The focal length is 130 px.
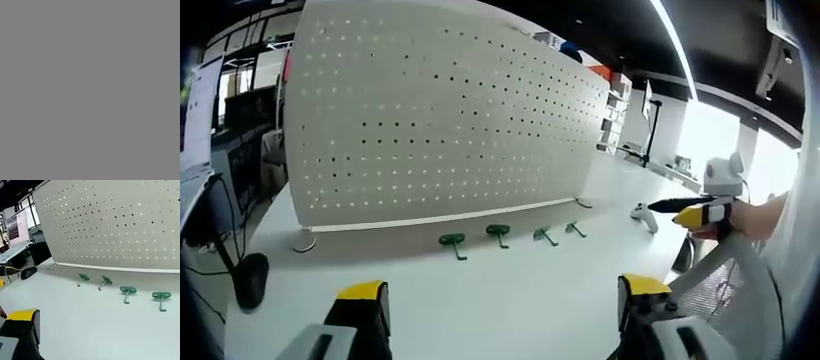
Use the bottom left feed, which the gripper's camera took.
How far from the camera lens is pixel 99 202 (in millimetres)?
350

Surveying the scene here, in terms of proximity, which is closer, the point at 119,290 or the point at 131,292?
the point at 131,292

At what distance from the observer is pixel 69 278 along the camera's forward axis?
49.9 centimetres

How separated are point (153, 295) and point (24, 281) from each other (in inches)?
22.19

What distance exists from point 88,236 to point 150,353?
15.36 inches

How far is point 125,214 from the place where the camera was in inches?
12.81

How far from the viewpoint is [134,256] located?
38.1 cm

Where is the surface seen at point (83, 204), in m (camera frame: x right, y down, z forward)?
(-0.024, -0.205, 0.384)

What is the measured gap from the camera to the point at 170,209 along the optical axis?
0.814 ft

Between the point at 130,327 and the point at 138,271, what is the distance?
0.208m

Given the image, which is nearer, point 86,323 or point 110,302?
point 86,323

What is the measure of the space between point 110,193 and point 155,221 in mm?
144

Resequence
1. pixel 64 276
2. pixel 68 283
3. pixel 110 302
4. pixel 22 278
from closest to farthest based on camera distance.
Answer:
pixel 110 302, pixel 68 283, pixel 64 276, pixel 22 278

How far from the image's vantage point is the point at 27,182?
0.577m

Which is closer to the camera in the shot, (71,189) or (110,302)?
(110,302)

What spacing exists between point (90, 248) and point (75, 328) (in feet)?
0.932

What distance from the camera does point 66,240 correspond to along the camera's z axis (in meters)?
0.524

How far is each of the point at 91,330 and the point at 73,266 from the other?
0.357 metres

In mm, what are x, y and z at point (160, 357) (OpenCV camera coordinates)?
(107, 151, 160)

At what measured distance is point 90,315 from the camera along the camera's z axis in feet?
1.006

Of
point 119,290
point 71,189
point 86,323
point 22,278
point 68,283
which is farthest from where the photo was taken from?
point 22,278

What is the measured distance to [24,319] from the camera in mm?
90

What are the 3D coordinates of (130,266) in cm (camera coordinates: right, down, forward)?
(13.0, -0.8, 41.1)
